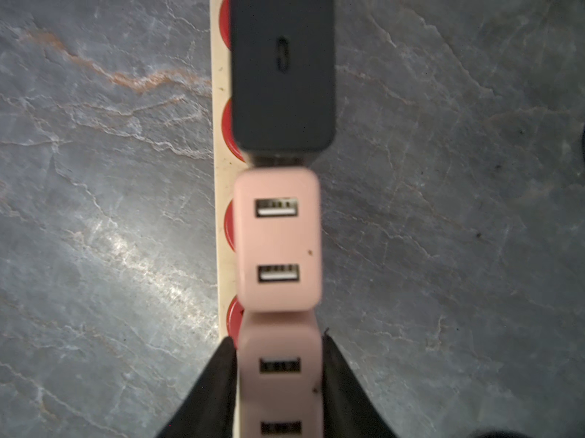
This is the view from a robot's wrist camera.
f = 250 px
Q1. Suppose a depth-based mist overlay is applied to the picture. Which of the black plug @ (283, 72) or the power strip @ (223, 179) would be hidden more by the mist?
A1. the power strip

Q2. If the photo were a map with north at the top, would the power strip @ (223, 179) be south of the black plug @ (283, 72)?
A2. yes

Q3. If someone denied that the power strip @ (223, 179) is farther from the camera than the pink plug @ (279, 383), would they be wrong or right?
A3. wrong

